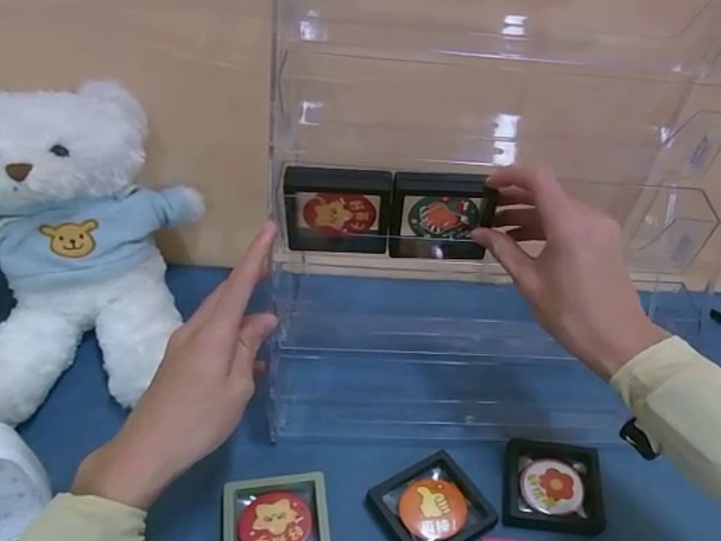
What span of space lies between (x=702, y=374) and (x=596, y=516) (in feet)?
0.595

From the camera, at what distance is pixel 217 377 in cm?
39.9

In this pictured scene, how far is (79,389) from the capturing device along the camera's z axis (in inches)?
21.52

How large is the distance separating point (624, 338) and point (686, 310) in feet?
0.973

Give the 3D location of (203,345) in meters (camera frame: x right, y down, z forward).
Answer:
(-0.092, 0.049, 0.402)

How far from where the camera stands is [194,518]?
0.471 metres

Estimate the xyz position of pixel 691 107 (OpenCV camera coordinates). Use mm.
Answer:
(254, -139, 488)

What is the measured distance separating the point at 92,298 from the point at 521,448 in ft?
1.215

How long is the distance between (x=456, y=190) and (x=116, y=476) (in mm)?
275

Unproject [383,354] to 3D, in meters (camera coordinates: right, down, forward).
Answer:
(0.021, 0.082, 0.578)

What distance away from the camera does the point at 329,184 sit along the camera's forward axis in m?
0.442

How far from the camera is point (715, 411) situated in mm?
339

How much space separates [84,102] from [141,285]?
16.3 centimetres

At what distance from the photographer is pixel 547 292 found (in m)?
0.393

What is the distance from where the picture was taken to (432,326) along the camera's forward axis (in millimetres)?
599

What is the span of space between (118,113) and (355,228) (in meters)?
0.223

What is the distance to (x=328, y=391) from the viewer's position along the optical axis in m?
0.554

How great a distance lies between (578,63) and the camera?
48.9 centimetres
